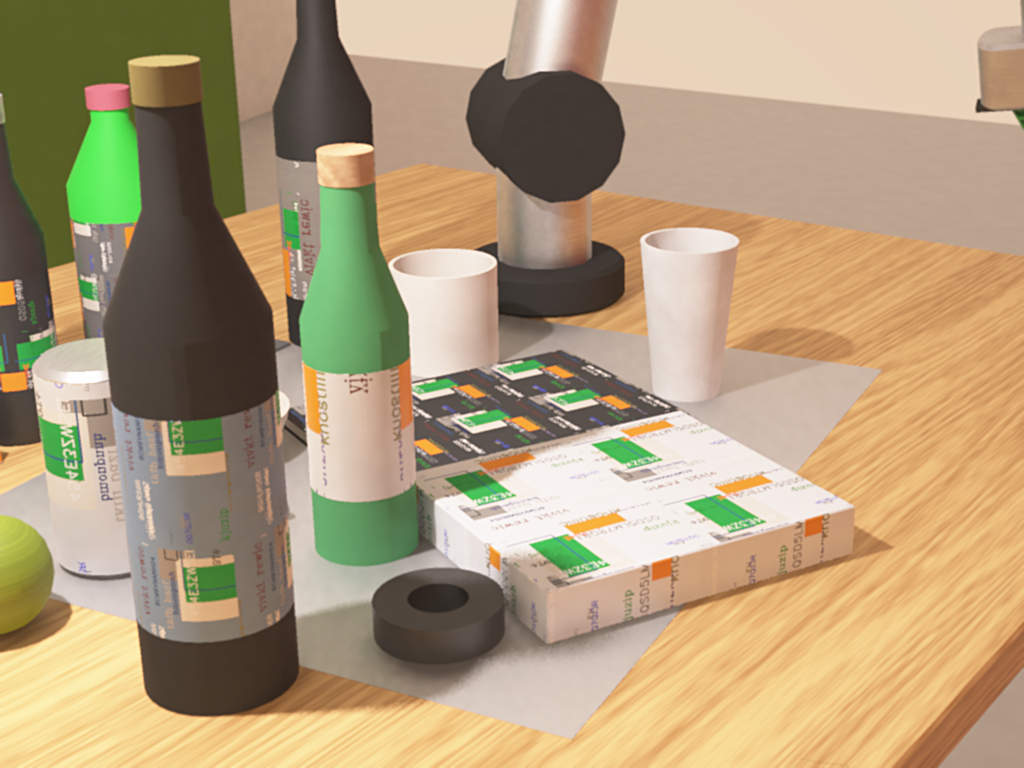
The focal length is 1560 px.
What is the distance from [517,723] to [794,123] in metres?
4.82

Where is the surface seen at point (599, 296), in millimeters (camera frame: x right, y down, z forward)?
(73, -73, 1302)

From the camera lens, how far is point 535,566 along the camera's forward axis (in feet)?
2.66

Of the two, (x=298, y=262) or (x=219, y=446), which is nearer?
(x=219, y=446)

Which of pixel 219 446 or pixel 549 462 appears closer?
pixel 219 446

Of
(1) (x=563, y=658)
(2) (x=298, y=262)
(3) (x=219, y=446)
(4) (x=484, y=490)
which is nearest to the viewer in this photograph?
(3) (x=219, y=446)

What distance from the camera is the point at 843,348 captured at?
1.21 m

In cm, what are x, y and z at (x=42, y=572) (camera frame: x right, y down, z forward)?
(-24.1, 9.7, 80.4)

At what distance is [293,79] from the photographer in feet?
3.84

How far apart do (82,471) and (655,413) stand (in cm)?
39.5

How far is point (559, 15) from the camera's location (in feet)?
4.07

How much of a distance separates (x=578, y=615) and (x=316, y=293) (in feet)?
0.72

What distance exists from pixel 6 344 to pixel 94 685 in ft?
1.12

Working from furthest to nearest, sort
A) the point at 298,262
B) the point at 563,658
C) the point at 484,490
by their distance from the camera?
the point at 298,262 > the point at 484,490 > the point at 563,658

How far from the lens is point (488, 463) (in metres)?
0.94

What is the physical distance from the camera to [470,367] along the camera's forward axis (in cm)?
116.9

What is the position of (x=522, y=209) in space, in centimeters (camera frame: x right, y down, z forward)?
(0.9, -14.4, 129.3)

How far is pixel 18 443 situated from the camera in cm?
105.5

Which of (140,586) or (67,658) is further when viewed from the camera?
(67,658)

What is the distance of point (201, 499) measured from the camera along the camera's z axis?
699mm

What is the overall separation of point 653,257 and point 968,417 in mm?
243

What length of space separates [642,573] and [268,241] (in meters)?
0.83

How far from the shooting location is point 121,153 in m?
1.09
